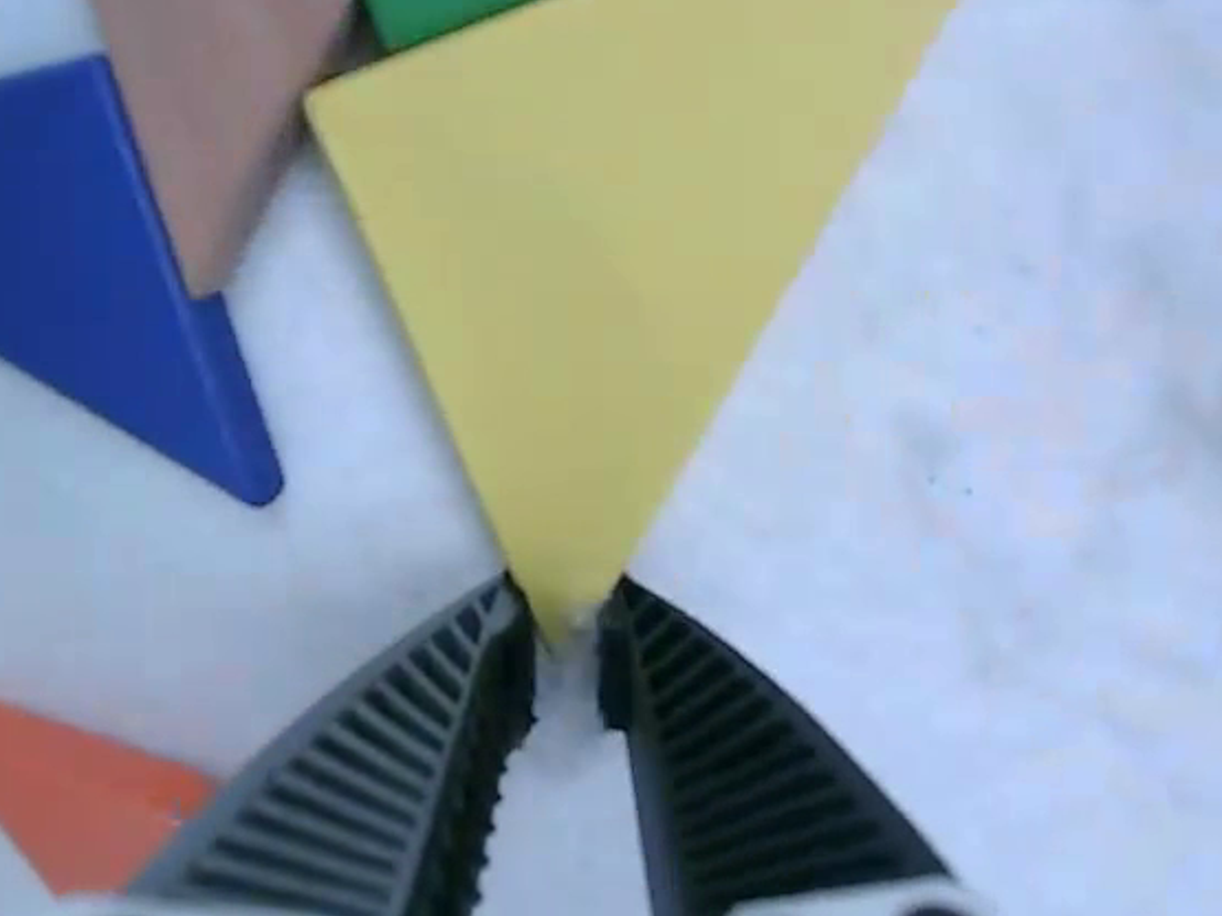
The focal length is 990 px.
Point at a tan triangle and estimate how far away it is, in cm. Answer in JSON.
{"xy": [205, 60], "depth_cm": 9.5}
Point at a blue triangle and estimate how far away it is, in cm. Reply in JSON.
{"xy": [73, 234], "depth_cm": 10.2}
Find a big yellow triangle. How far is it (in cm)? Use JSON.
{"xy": [626, 278], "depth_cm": 10.1}
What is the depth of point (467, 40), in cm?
9.3
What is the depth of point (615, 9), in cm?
9.1
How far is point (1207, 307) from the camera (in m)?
0.107
